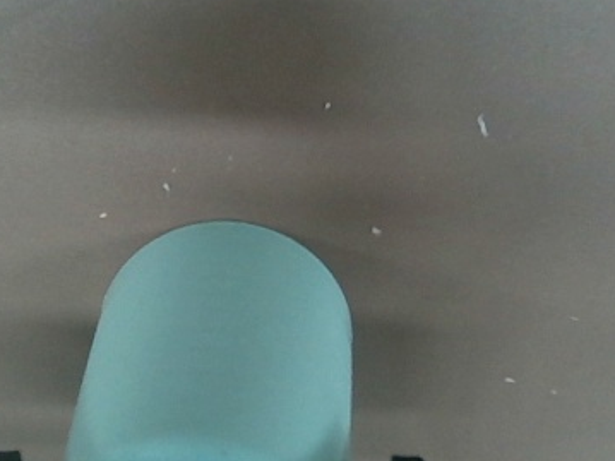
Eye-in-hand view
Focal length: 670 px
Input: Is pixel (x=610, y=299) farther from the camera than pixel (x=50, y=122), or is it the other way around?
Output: Pixel (x=610, y=299), it's more distant.
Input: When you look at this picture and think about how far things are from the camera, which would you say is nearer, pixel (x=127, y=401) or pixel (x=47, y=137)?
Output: It looks like pixel (x=127, y=401) is nearer.
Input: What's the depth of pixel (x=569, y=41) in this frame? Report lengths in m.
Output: Roughly 0.168 m.
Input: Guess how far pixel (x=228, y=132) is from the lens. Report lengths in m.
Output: Somewhere near 0.173 m.
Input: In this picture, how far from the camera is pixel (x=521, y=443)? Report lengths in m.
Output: About 0.216 m from the camera.
